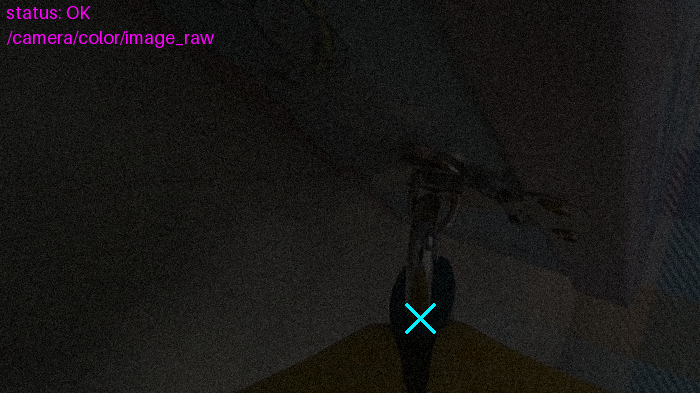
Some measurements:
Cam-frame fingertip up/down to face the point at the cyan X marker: up
